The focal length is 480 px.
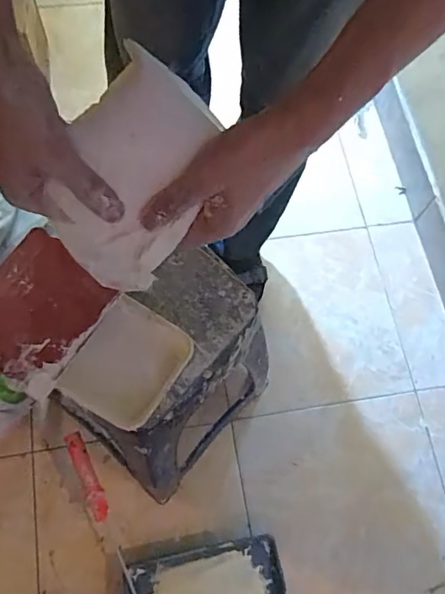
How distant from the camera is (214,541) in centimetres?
87.8

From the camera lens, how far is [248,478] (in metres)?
0.940

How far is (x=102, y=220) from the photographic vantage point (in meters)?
0.375

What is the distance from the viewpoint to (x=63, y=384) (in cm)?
47.2

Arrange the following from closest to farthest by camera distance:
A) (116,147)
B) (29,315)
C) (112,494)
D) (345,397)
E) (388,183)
(116,147) < (29,315) < (112,494) < (345,397) < (388,183)

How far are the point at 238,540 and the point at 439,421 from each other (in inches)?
18.98

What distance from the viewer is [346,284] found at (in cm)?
112.8

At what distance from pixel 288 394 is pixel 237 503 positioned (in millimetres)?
248

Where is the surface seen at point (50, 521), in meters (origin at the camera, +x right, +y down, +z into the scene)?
(-0.334, 0.434, 0.896)

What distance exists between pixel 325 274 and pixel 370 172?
35.3cm

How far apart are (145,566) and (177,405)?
1.593 feet

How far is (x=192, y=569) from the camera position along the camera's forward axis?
0.841 metres

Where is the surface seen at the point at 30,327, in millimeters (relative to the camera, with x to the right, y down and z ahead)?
(-200, 32, 492)

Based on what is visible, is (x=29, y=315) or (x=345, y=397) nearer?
(x=29, y=315)

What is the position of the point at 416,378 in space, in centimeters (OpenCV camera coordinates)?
(41.9, 17.6, 103.7)

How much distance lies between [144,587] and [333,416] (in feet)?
1.613

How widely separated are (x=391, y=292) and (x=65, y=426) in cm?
78.0

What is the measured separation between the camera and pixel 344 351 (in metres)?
1.055

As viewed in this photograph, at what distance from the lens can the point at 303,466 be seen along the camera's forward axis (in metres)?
0.956

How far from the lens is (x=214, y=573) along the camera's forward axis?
2.747 ft

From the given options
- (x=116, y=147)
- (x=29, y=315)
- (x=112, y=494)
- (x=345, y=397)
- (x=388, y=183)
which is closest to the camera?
(x=116, y=147)

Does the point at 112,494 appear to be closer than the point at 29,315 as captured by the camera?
No
